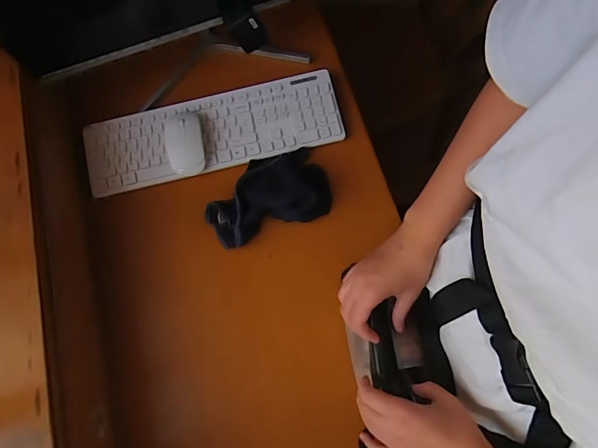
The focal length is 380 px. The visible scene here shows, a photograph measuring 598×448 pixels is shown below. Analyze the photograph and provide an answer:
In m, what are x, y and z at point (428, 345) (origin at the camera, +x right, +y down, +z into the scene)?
(0.161, 0.152, 0.477)

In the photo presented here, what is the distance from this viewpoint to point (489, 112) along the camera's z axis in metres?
0.387

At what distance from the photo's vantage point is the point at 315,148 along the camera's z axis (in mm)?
644

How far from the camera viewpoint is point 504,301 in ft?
1.029

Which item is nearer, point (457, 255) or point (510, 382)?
point (510, 382)

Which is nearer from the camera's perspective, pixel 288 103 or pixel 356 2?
pixel 288 103

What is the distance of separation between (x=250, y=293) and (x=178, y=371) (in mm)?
169

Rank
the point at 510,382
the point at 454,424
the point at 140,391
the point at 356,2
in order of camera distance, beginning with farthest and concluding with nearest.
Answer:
the point at 356,2
the point at 140,391
the point at 454,424
the point at 510,382

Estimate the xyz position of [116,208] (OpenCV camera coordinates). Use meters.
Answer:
(-0.309, -0.026, 0.645)

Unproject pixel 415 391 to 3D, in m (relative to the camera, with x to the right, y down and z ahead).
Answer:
(0.135, 0.193, 0.442)

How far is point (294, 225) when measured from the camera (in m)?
0.633

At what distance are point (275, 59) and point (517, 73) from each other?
18.05 inches

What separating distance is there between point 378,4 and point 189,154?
2.864 ft

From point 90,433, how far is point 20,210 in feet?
1.031

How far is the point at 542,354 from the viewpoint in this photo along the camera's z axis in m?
0.275

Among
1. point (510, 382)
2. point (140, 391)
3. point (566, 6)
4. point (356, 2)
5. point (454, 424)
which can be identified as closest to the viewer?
point (566, 6)

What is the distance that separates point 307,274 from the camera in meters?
0.643

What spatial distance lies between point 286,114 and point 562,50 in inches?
17.05

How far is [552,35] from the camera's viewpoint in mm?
279

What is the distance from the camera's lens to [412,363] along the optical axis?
1.538 feet

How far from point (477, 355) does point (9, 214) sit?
61.3 centimetres

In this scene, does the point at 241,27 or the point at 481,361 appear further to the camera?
the point at 241,27

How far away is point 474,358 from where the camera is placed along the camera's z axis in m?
0.384
